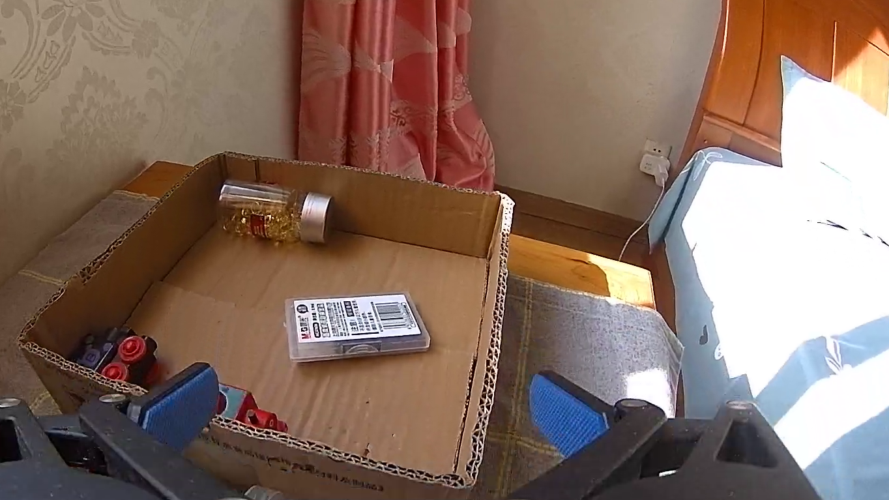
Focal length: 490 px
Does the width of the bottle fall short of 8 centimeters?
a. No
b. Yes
b

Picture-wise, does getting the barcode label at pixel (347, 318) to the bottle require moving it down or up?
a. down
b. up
b

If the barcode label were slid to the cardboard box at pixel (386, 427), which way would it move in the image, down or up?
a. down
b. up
a

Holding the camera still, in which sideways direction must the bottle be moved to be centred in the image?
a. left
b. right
b

